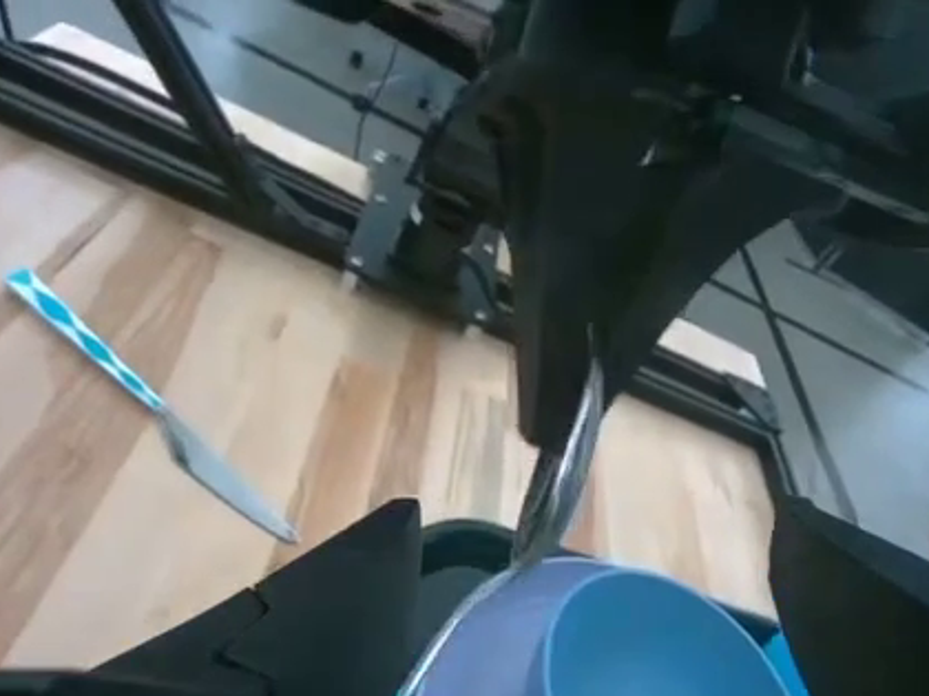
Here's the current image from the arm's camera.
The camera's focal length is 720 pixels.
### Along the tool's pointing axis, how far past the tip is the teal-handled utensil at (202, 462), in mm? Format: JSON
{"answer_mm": 269}

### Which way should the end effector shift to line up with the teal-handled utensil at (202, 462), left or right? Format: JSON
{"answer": "left"}

